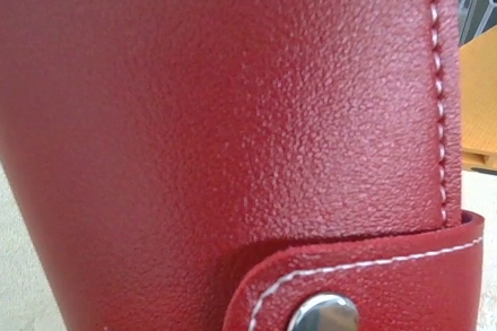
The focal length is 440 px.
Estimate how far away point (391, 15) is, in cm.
5.3
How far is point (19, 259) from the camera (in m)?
0.196
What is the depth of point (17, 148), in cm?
5.2
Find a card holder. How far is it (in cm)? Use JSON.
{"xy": [215, 180], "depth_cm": 5.3}
